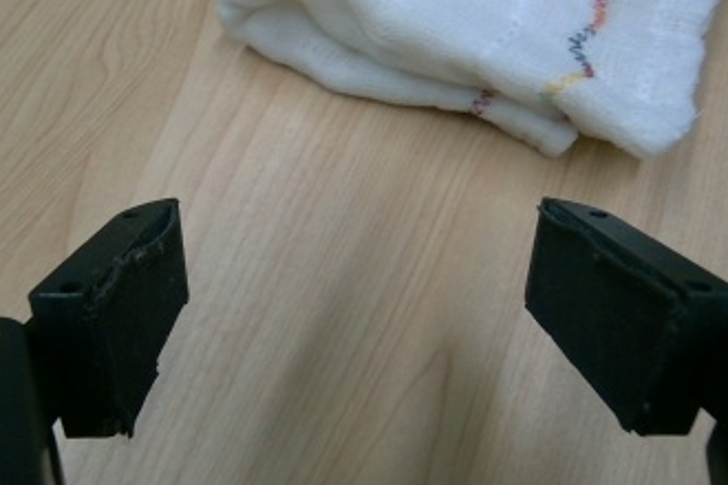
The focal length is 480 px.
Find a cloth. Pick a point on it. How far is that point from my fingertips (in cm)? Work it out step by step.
Where the fingertips would meet: at (367, 249), depth ≈ 11.2 cm
Cloth: at (475, 42), depth ≈ 13.3 cm
Ahead = object depth − fingertip depth = 13.3 − 11.2 = 2.1 cm
Right of the fingertips ≈ 3.2 cm
Down from the fingertips ≈ -5.7 cm
Total distance = √(ahead² + right² + down²) = √(2.1² + 3.2² + (-5.7)²) = 6.9 cm
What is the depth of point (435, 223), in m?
0.143
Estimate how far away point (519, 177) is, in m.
0.146
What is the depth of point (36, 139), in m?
0.173
